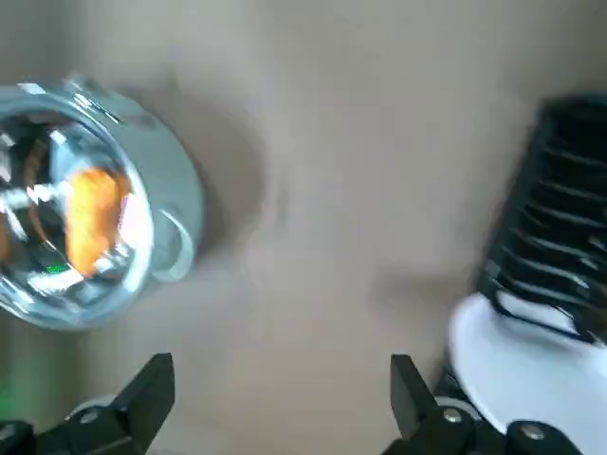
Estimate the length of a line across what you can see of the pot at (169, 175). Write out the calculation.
True span ≈ 25.8 cm
Edges: (101, 88), (101, 323)
Span in pixels = 323 − 88 = 235 px
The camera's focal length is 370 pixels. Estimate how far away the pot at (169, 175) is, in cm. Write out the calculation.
Distance = focal length × true span / span in pixels = 370 × 25.8 / 235 = 40.6 cm
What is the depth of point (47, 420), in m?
0.592
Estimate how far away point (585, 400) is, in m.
0.356
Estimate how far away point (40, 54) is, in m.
0.451
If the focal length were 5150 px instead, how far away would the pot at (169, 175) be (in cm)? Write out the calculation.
Distance = focal length × true span / span in pixels = 5150 × 25.8 / 235 = 565.4 cm
